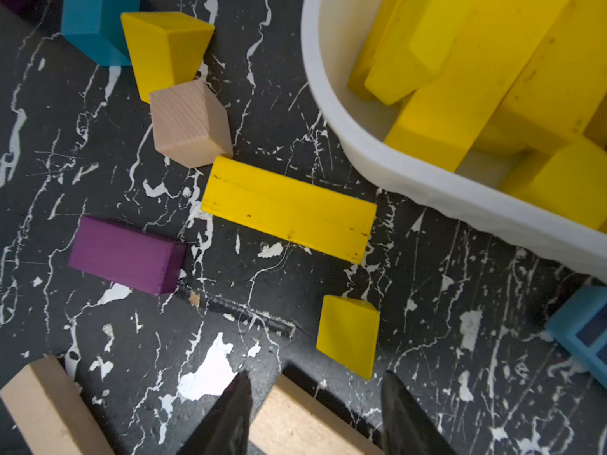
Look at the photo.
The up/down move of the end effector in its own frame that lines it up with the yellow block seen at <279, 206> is 0.04 metres up.
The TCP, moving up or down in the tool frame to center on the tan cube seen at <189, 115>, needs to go 0.08 metres up.
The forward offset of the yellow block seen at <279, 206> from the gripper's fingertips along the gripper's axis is 0.06 metres.
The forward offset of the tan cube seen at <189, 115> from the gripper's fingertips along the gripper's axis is 0.08 metres.
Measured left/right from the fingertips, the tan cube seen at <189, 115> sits 0.06 metres left.
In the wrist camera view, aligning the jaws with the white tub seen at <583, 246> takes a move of 0.07 metres right and 0.05 metres up.
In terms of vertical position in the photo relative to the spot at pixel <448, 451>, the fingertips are further up.
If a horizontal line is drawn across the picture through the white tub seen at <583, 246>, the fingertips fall below it.
